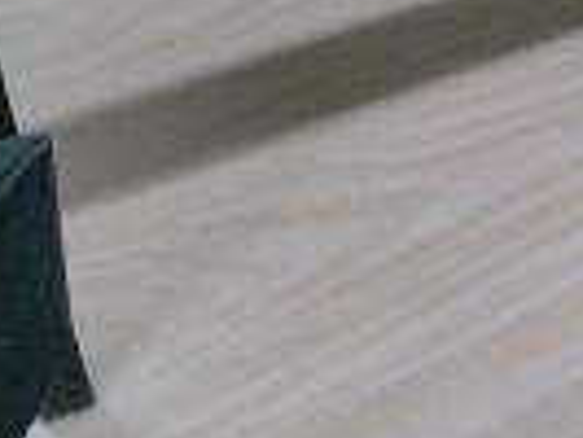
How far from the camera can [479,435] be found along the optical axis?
0.830 ft

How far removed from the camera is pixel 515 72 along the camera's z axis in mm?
363

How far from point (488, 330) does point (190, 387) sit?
8.6 cm

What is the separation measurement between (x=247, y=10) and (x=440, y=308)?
169 millimetres

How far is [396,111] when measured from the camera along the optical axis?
347mm

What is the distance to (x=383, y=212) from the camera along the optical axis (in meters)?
0.310

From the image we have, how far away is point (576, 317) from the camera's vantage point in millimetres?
280

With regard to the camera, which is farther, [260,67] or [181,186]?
[260,67]

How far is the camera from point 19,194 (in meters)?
0.092

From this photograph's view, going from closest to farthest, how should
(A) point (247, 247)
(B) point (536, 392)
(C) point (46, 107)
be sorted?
1. (B) point (536, 392)
2. (A) point (247, 247)
3. (C) point (46, 107)

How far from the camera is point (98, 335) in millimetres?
278

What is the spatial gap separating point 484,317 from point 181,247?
9.5 cm

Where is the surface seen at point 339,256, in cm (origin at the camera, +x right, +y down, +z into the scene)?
(1.5, 1.1, 29.7)

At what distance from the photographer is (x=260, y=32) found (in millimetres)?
380

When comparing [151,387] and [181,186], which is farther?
[181,186]

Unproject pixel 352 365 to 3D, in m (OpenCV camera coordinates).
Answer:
(0.018, 0.040, 0.269)

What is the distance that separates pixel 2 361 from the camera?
0.090m

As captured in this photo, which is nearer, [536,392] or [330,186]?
[536,392]

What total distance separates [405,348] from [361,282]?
0.026 metres

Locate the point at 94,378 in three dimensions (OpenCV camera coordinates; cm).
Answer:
(-5.3, 4.3, 26.8)

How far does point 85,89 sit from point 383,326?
150 millimetres

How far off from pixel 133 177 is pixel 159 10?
0.325 ft

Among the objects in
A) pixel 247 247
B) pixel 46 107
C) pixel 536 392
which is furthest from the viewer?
pixel 46 107
